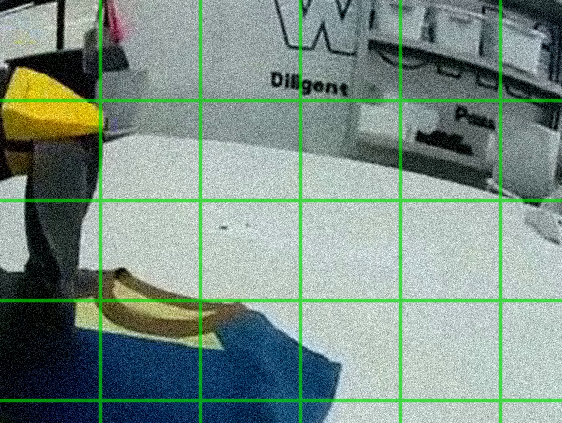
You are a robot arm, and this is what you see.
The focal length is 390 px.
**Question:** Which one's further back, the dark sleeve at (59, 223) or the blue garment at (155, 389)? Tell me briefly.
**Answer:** the blue garment

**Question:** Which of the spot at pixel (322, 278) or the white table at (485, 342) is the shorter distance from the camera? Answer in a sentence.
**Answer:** The closer one is the white table at (485, 342).

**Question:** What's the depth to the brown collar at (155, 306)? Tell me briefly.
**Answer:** Close to 12.1 in.

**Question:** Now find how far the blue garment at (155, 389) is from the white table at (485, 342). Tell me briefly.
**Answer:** Approximately 11.9 in.

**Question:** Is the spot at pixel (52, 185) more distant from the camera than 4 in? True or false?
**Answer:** true

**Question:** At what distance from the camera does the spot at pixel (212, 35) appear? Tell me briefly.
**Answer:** Maybe 92.2 in.

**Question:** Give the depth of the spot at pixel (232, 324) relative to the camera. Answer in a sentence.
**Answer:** It's 11.7 in away.

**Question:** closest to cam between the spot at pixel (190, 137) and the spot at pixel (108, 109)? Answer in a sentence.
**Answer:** That's the spot at pixel (190, 137).

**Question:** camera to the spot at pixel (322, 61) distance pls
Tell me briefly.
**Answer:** Roughly 98.4 in from the viewpoint.

